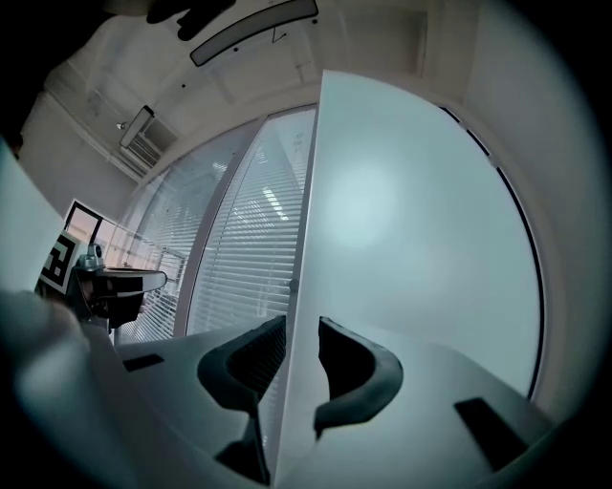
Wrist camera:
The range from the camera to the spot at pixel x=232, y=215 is 52.8 cm.
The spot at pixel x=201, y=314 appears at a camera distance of 41.0 cm.
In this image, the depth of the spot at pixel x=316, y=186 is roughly 46.7 cm.
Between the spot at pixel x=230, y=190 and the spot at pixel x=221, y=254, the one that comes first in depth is the spot at pixel x=221, y=254.
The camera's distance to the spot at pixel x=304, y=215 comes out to 43.3 cm.
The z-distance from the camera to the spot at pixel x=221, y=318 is 39.0 cm.
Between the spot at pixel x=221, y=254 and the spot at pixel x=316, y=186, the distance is 40.8 cm.
